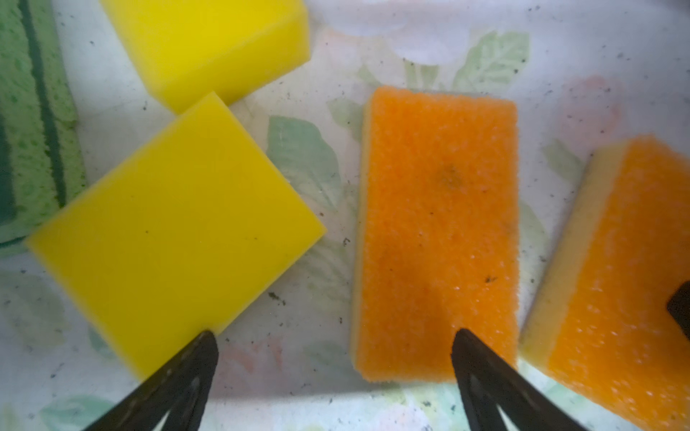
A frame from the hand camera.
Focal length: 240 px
1. Would pulling the orange sponge located at (602, 337) to the left bring it closer to the centre of the photo?
yes
2. Is it wrong to say the orange sponge located at (602, 337) isn't to the left of the yellow sponge located at (169, 246)?
no
3. If your gaze crosses the photo side to side and lands on the yellow sponge located at (169, 246) earlier than the green sponge located at (54, 166), which edge is it heading toward, left or right?
left
